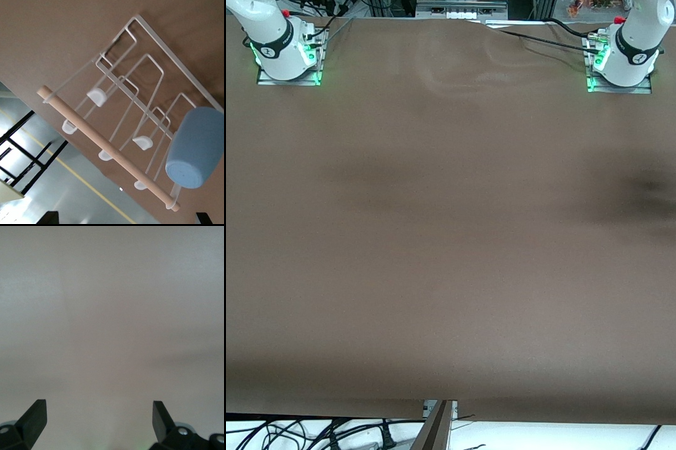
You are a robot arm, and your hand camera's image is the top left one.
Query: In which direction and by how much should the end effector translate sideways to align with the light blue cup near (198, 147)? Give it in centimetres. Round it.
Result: right 8
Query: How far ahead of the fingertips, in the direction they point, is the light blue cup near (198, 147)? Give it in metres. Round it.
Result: 0.13
